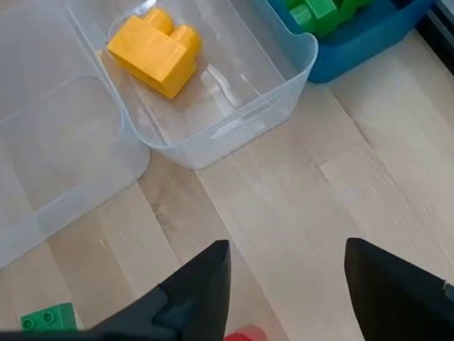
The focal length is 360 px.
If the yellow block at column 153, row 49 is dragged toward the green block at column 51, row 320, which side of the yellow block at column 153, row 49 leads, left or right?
Left

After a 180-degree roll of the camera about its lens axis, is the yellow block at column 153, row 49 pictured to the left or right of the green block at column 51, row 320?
Left

